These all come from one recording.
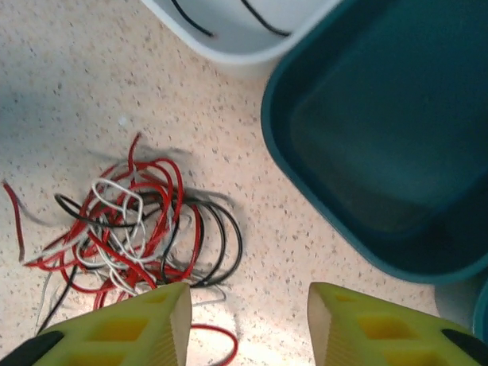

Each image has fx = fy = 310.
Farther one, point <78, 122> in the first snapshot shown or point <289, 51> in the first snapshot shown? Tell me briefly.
Point <78, 122> in the first snapshot shown is farther.
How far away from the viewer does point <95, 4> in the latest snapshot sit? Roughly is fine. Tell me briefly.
It's about 26 centimetres away.
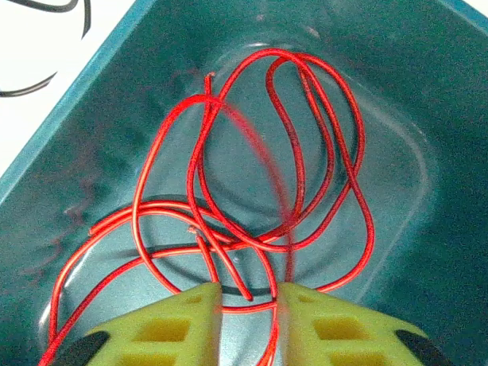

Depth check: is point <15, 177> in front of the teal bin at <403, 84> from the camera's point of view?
yes
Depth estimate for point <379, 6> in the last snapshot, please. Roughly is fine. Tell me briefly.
12 centimetres, roughly.
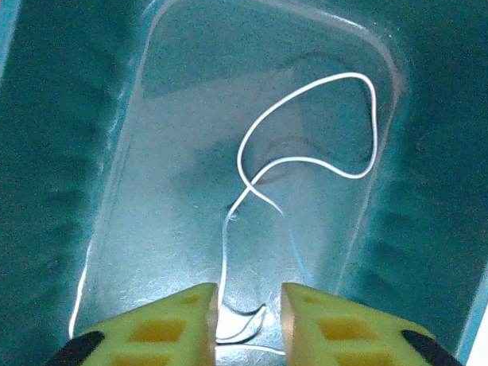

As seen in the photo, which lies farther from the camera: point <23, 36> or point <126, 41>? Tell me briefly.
That would be point <126, 41>.
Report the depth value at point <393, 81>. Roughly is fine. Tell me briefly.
Maybe 15 centimetres.
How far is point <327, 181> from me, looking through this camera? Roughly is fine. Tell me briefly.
It's about 15 centimetres away.
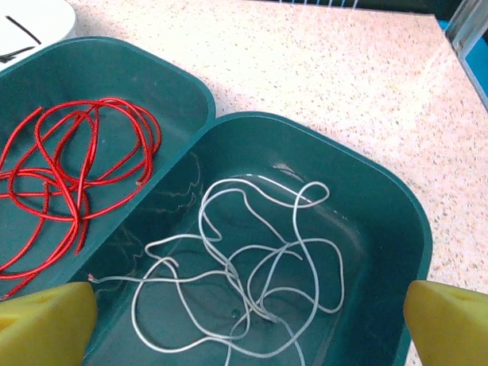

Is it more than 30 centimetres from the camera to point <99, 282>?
no
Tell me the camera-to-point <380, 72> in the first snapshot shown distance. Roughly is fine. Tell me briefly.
Depth: 24 centimetres.
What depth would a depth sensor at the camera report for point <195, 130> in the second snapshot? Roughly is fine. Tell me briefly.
Roughly 16 centimetres from the viewpoint.
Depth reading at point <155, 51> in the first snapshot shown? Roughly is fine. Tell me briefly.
Roughly 26 centimetres from the viewpoint.
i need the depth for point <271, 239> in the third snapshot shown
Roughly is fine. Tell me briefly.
Its depth is about 16 centimetres.
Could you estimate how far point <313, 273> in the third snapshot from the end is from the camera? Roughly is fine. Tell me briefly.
About 16 centimetres from the camera.
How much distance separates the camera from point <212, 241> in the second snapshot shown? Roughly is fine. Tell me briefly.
15 centimetres from the camera.
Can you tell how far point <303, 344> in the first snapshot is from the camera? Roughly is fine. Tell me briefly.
It's about 24 centimetres away.
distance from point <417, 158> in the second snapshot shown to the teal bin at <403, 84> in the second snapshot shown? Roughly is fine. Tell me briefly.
4 centimetres or so.
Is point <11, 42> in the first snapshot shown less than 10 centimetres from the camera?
no
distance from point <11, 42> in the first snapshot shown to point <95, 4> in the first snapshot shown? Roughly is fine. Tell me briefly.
Somewhere around 8 centimetres.
